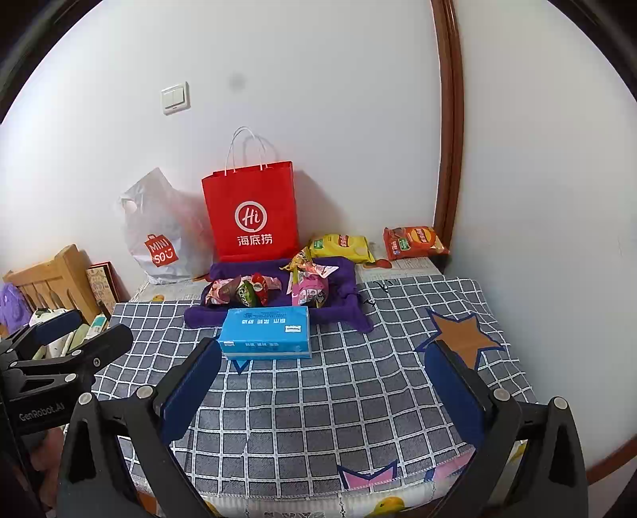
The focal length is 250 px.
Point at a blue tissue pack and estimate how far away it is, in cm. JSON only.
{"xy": [253, 333], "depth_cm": 39.0}
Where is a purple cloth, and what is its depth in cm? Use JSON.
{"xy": [348, 306], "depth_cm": 46.8}
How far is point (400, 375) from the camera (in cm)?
36.2
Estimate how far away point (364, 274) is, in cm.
63.1
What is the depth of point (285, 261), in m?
0.635
